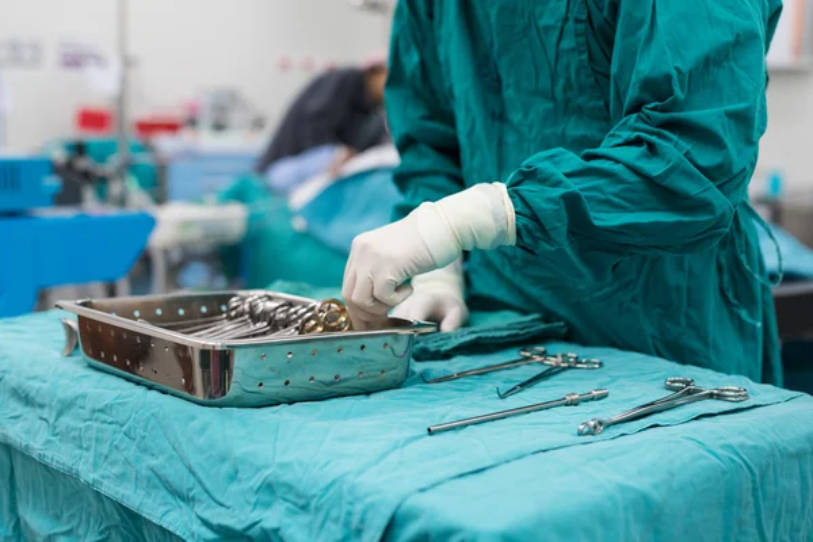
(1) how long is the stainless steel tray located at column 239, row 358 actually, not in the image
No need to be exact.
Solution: roughly 0.4 m
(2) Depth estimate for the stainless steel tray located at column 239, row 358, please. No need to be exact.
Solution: roughly 1.5 m
